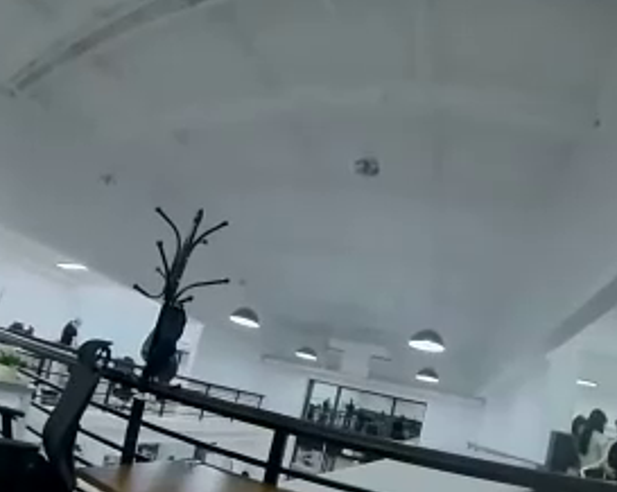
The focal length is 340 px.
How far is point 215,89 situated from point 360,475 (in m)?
3.787

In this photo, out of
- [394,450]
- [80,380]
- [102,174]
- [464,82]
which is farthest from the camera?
[102,174]

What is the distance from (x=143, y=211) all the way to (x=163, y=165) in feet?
2.280

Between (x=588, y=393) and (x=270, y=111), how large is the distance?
461.2 cm

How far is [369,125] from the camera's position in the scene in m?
3.365

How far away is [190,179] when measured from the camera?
4.884m

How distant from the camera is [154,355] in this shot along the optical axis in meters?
1.195

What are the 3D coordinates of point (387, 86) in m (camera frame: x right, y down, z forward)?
(0.619, -1.378, 2.935)

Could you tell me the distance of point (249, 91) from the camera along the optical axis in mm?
3426

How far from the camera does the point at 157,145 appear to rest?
14.399 ft

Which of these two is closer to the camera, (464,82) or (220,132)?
(464,82)

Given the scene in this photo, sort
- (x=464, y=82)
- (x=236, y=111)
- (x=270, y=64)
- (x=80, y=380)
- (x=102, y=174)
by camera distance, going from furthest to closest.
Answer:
(x=102, y=174), (x=236, y=111), (x=270, y=64), (x=464, y=82), (x=80, y=380)

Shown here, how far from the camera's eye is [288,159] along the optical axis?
13.555 ft

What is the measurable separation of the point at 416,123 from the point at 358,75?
0.672 m

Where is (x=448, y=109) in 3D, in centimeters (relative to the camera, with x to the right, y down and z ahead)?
(114.5, -123.9, 289.7)

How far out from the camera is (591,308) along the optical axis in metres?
1.976

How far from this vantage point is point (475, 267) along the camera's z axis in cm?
438.6

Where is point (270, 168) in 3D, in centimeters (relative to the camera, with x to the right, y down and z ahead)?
(-46.3, -94.2, 434.8)

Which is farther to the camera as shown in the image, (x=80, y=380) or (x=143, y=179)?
(x=143, y=179)

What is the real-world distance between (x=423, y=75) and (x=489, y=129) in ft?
2.463

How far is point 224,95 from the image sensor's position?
139.39 inches

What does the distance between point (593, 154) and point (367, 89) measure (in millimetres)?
1982
